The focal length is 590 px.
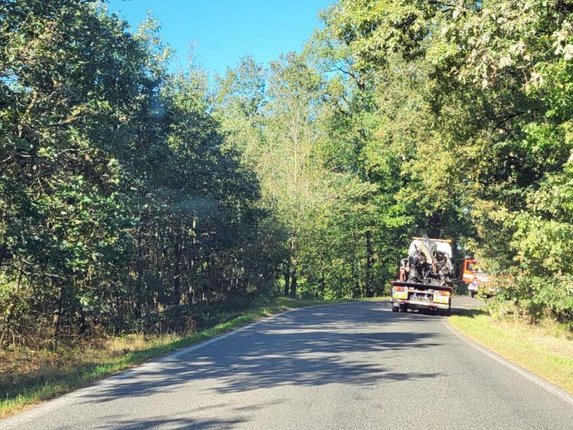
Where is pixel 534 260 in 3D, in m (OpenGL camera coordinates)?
(7.05, -1.29, -16.47)

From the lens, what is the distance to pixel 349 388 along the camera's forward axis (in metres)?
8.06

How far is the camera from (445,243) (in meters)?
28.8

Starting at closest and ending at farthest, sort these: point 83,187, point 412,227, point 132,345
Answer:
point 83,187
point 132,345
point 412,227

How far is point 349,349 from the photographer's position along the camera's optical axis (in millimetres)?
12557

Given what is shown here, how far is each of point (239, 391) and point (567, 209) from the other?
322 inches

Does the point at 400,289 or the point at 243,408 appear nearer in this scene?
the point at 243,408

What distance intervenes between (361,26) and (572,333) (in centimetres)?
989

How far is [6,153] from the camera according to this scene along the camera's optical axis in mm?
10919

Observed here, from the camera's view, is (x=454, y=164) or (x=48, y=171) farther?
(x=454, y=164)

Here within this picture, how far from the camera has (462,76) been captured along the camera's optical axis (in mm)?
9450

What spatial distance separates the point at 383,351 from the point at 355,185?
103ft

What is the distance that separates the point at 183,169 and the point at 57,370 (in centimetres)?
1585

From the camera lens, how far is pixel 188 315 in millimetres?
27603

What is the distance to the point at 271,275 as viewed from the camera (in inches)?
1738

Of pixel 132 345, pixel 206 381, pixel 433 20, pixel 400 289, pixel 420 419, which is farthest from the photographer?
pixel 400 289

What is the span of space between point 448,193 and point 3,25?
1714 centimetres

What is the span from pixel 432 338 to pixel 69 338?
37.5 feet

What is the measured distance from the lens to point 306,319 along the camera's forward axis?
21646mm

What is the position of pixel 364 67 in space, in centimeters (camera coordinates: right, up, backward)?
(172, 327, -1293)

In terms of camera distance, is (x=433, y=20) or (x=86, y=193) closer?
(x=433, y=20)

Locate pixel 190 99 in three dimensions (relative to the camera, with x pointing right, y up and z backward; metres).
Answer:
(-4.81, 5.81, -30.05)

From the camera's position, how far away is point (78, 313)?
2021 cm
